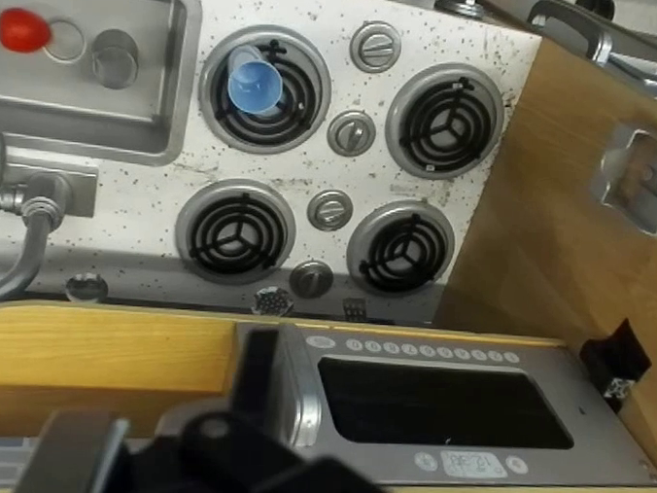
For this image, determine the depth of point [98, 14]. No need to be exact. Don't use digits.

seventy-two centimetres

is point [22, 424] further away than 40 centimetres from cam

yes

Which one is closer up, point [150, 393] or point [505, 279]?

point [150, 393]

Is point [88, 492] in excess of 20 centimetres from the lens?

no

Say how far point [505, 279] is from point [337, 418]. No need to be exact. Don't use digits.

thirty-three centimetres

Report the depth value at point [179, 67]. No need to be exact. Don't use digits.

sixty-nine centimetres

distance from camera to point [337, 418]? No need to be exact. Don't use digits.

forty-nine centimetres

